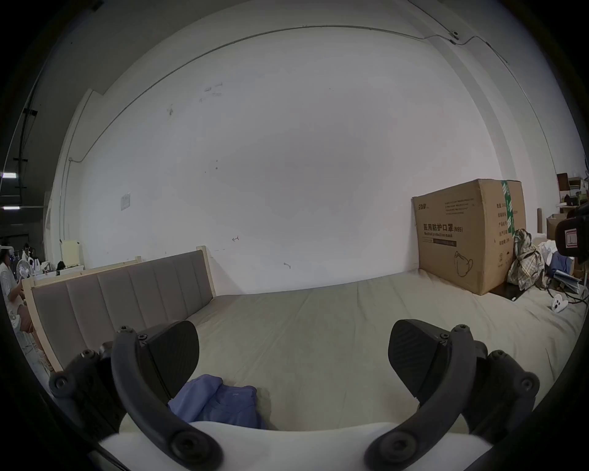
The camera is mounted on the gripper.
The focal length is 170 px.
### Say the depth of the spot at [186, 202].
It's 1193mm away.

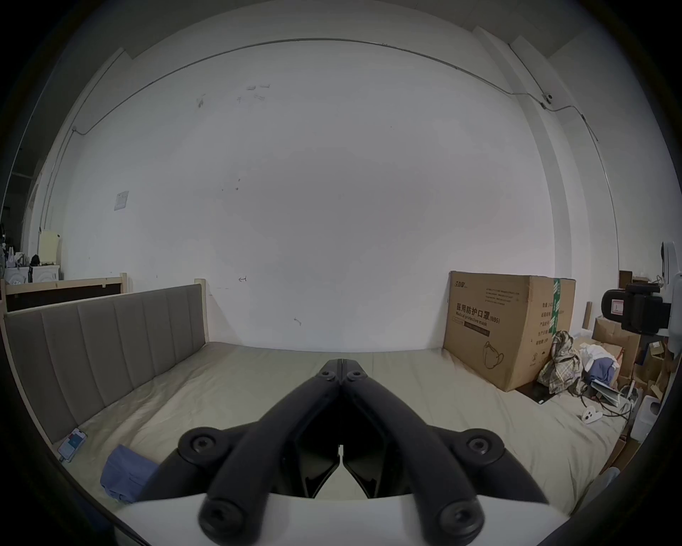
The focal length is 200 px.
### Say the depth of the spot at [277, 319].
It's 1099mm away.

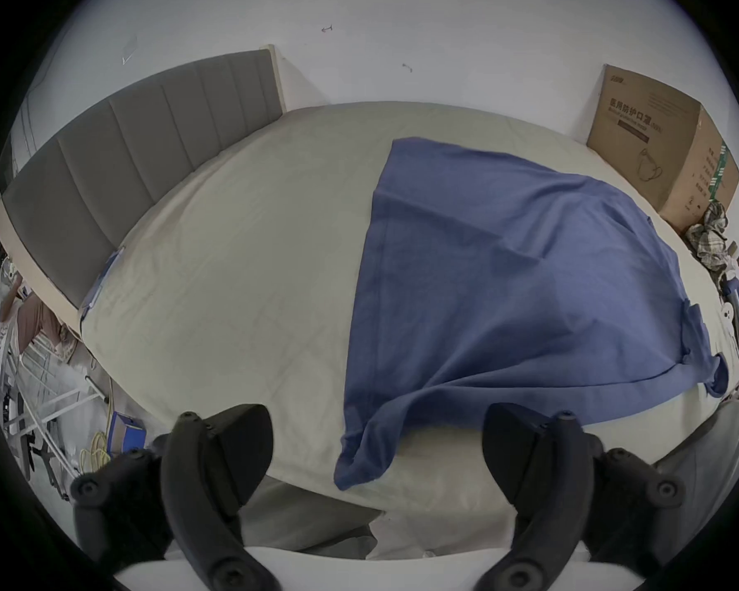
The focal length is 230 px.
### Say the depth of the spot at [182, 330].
It's 182mm away.

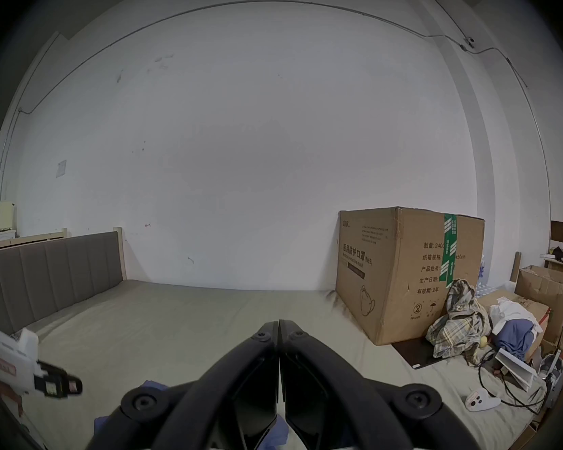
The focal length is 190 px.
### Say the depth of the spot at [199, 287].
It's 1093mm away.

